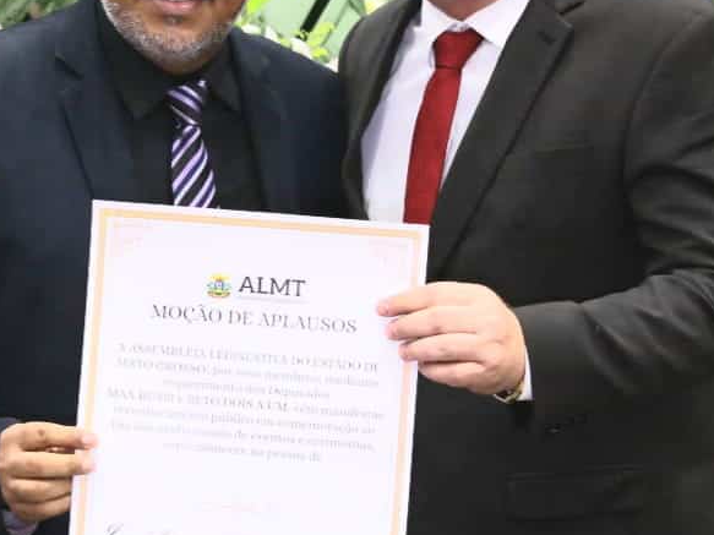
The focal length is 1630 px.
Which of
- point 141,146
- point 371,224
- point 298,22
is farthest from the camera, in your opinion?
point 298,22

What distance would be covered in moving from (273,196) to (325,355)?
1.04 feet

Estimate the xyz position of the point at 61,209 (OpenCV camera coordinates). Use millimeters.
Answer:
(-306, -60, 1677)

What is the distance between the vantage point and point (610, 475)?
169 cm

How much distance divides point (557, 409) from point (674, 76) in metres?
0.39

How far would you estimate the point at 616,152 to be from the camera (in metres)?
1.70

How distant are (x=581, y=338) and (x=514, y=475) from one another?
19cm

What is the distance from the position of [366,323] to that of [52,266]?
14.2 inches

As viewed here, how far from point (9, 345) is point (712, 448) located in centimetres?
75

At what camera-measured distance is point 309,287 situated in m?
1.50

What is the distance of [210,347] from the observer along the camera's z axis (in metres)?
1.51

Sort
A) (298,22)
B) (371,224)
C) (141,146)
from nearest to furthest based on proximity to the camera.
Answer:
1. (371,224)
2. (141,146)
3. (298,22)

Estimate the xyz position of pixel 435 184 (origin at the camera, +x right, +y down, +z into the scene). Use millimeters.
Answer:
(84, -90, 1758)

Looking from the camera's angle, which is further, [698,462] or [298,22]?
[298,22]

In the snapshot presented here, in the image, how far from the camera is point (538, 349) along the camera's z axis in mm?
1549

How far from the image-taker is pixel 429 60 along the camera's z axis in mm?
1908

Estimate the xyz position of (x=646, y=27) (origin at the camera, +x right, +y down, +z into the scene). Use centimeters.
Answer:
(30, -25, 173)

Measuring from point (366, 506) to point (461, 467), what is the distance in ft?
0.64

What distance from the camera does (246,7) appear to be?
8.16 ft

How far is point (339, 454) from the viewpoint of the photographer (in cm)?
152

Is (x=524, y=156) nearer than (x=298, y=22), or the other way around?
(x=524, y=156)

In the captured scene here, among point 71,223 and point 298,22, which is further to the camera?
point 298,22

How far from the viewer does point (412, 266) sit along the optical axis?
150cm
